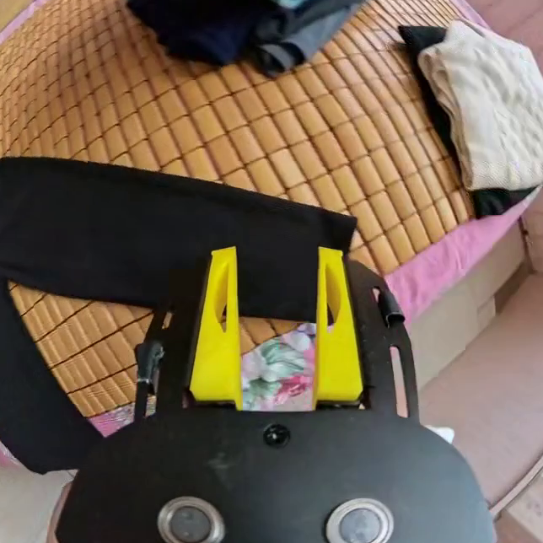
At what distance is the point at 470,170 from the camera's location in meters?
0.181

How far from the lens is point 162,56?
17.0 cm

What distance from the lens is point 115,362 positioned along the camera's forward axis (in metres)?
0.206

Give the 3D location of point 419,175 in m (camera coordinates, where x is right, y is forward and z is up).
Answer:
(0.154, 0.202, 0.097)

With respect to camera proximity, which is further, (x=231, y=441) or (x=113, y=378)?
(x=113, y=378)

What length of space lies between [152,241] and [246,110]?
0.147m

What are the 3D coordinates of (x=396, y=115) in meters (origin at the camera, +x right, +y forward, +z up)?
(0.131, 0.191, 0.160)

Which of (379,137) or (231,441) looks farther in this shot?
(379,137)

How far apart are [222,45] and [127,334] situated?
283 millimetres

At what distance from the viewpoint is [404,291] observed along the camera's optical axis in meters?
0.222

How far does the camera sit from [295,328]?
22.0 cm

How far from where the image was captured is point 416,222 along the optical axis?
209 mm

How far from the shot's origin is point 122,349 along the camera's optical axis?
0.674ft

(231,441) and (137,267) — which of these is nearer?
(231,441)

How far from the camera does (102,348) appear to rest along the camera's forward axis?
0.204 meters

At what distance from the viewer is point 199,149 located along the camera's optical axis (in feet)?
0.614

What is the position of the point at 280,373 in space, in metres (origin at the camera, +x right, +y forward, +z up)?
(0.008, 0.224, -0.101)

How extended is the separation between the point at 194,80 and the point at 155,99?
0.043 metres

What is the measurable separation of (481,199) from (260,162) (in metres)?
0.254

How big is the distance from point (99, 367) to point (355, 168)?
33.1cm

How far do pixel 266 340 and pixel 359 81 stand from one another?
0.278 m
